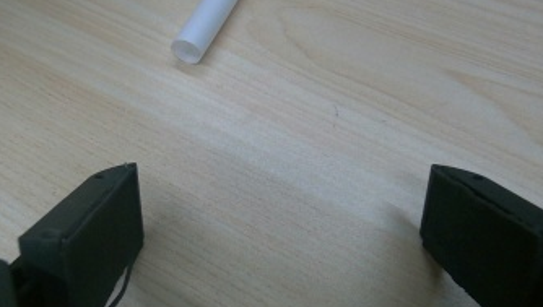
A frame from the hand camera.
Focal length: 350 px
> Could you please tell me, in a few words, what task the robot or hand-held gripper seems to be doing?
Possibly reaching for an object
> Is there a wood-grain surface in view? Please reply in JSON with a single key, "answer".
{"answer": "yes"}
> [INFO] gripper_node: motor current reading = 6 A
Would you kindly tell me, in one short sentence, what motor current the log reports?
The log reports a motor current of 6 A.
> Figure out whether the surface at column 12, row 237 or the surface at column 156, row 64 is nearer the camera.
surface at column 12, row 237
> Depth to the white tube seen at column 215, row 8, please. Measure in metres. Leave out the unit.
0.134
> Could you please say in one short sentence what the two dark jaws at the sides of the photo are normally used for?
They are normally used for gripping and holding objects.
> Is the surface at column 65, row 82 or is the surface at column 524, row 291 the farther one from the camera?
surface at column 65, row 82
